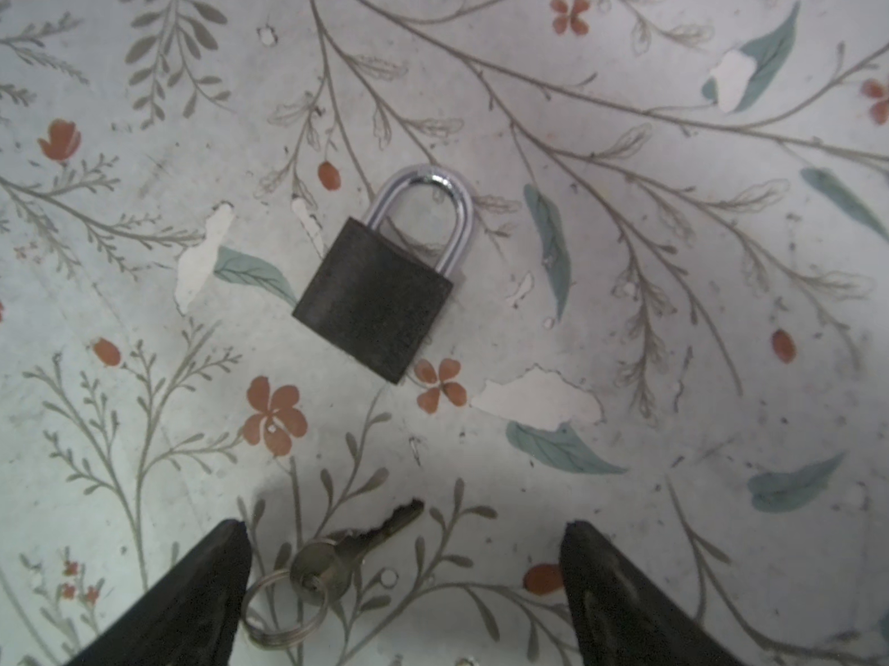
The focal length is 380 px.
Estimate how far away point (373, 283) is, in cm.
9.3
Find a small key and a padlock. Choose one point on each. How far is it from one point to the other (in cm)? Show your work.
Small key: pixel (325, 563), depth ≈ 10.1 cm
Padlock: pixel (374, 298), depth ≈ 9.2 cm
Offset across the image ≈ 6.7 cm
Depth offset = 10.1 - 9.2 = 0.9 cm
Straight-line distance = √(offset across the image² + depth offset²) = √(6.7² + 0.9²) = 6.8 cm
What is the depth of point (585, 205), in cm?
10.3
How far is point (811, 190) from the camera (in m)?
0.101
